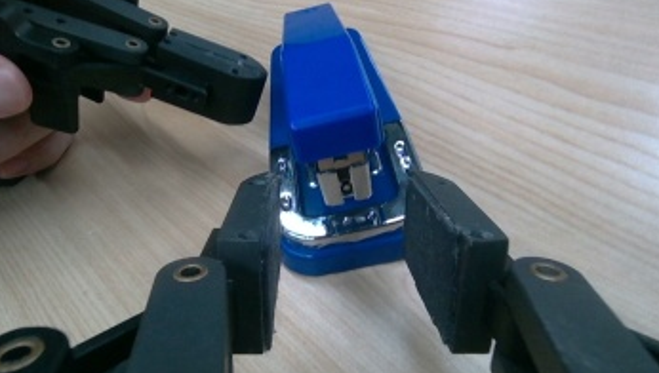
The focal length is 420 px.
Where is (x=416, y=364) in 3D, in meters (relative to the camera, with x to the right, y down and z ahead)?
(0.025, 0.051, 0.120)

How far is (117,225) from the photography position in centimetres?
17.4

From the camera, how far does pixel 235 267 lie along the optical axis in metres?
0.071

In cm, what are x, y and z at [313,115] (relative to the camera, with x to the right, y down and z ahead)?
(-0.4, -1.8, 10.4)

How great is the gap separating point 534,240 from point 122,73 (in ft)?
0.492

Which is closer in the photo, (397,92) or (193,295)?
(193,295)

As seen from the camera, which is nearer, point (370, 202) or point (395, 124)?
point (370, 202)

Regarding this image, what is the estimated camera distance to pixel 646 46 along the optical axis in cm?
18.7

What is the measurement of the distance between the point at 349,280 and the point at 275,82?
0.344 ft

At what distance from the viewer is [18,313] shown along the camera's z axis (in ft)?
0.508

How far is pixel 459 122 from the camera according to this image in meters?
0.178

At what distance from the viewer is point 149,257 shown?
160 millimetres

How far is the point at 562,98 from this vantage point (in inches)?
6.94

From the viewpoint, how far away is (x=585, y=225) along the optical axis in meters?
0.139

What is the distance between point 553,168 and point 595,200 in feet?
0.059

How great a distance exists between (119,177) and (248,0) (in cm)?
16.0

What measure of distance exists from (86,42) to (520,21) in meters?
0.200

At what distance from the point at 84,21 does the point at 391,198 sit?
0.121 meters

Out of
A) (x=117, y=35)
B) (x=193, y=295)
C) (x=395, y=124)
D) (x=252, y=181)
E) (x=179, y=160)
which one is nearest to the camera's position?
(x=193, y=295)

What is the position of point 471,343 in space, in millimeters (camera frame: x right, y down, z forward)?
(25, 28, 74)

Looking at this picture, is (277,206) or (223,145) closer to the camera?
(277,206)

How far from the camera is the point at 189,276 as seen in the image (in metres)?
0.066

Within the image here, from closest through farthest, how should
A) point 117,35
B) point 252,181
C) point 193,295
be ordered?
1. point 193,295
2. point 252,181
3. point 117,35
